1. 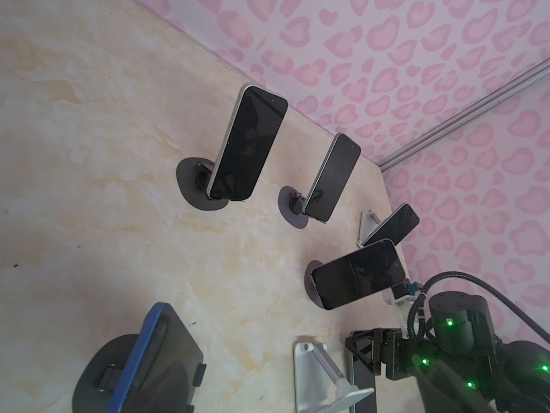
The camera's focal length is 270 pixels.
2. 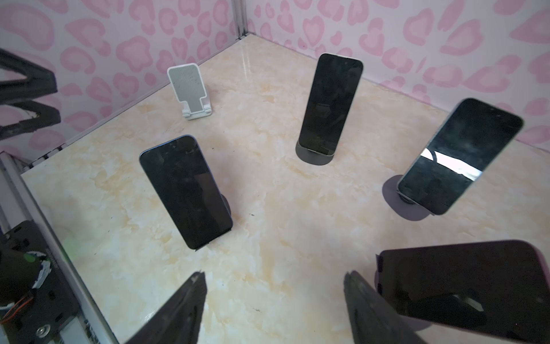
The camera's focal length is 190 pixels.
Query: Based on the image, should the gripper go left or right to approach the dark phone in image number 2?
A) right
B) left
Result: B
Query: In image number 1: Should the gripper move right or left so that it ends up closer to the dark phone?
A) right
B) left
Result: A
